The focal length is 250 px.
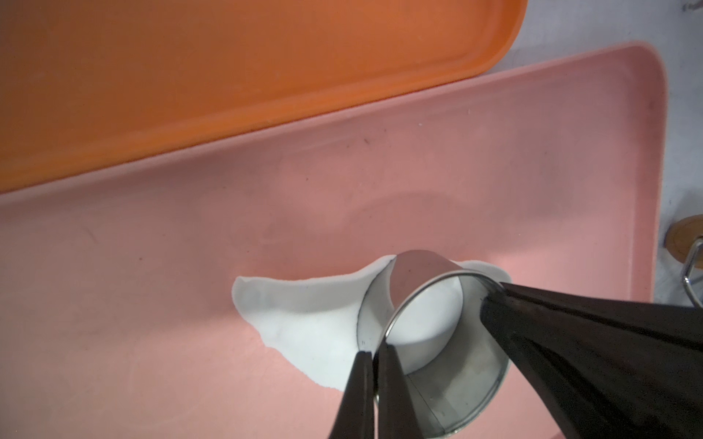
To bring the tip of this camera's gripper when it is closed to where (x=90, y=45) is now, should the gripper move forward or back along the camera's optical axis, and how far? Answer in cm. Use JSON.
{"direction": "back", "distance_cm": 2.0}

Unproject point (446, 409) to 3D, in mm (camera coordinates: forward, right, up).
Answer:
(108, 39, -79)

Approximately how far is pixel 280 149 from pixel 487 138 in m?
0.102

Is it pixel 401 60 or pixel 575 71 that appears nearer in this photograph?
pixel 401 60

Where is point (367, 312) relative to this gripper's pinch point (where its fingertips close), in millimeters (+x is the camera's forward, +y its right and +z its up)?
(19, 5, 9)

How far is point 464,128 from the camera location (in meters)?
0.121

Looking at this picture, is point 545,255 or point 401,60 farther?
point 545,255

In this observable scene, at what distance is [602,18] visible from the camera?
0.133m

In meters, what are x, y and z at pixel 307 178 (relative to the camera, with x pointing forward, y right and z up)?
(0.103, -0.021, 0.015)

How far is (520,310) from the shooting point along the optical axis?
0.096 m

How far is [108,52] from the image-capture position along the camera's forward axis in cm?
7.7

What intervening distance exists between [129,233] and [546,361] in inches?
6.43

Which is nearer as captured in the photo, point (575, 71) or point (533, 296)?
point (533, 296)

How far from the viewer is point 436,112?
4.51 inches

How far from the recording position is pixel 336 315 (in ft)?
0.382

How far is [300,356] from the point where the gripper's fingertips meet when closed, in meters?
0.036

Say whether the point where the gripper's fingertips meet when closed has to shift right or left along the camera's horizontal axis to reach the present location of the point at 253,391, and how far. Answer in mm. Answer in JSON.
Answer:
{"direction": "left", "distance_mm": 48}

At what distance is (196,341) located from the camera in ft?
0.336

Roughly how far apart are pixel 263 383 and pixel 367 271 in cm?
6.9

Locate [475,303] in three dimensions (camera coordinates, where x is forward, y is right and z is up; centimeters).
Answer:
(12.1, 5.8, -3.9)

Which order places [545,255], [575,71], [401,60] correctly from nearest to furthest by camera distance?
[401,60] → [575,71] → [545,255]

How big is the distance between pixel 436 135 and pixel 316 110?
5.7 cm

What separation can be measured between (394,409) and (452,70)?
0.415 feet

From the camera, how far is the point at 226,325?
0.104 m

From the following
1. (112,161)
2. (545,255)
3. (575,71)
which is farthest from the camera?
(545,255)

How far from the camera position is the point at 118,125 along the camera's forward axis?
0.081 meters
